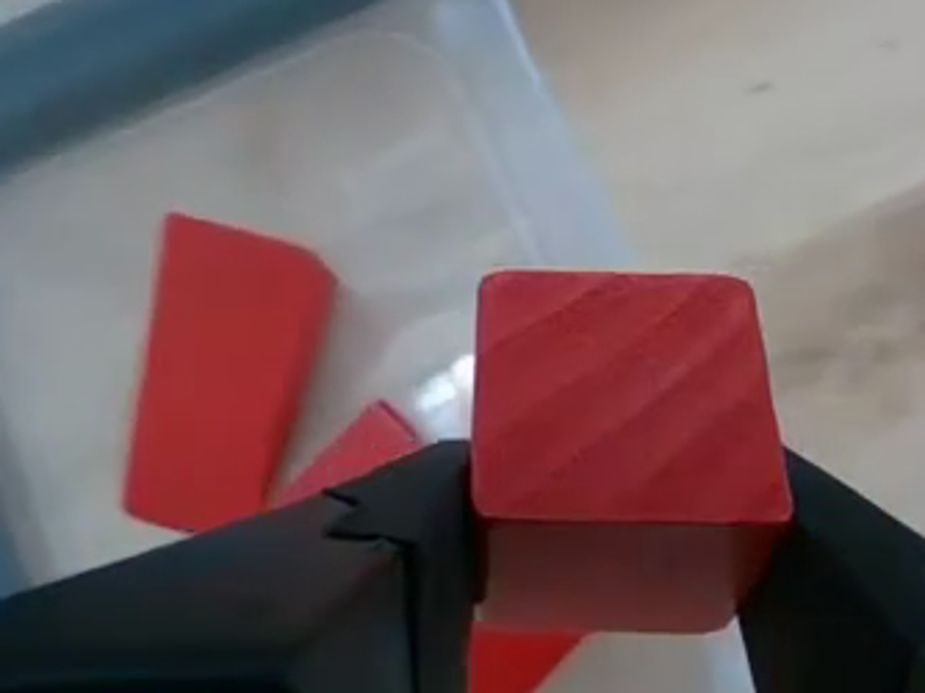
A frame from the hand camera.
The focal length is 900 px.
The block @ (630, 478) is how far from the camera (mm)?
Roughly 86 mm.
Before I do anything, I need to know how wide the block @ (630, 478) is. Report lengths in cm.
Roughly 3 cm.
